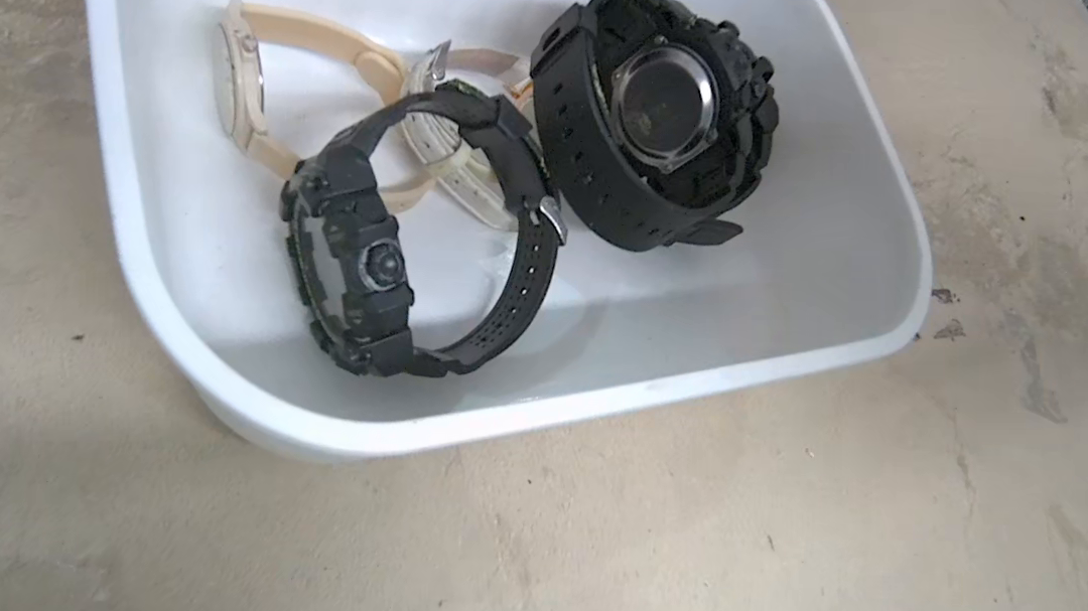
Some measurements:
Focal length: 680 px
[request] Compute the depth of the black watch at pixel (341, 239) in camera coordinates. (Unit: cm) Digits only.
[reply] 15.8
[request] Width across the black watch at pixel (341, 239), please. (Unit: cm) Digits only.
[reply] 7.8
